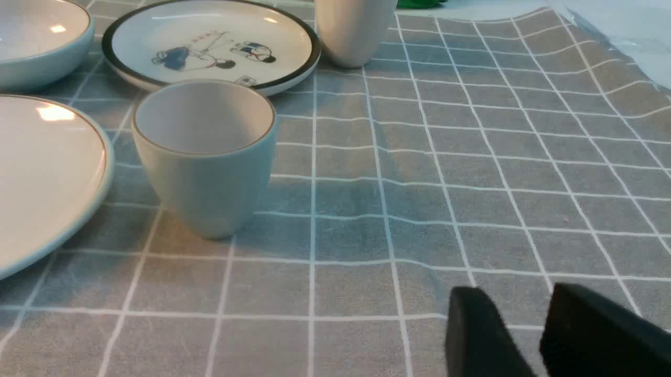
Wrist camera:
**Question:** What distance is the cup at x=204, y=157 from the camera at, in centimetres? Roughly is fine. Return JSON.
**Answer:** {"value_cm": 23}

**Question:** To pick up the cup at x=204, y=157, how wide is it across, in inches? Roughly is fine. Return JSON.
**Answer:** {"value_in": 3}

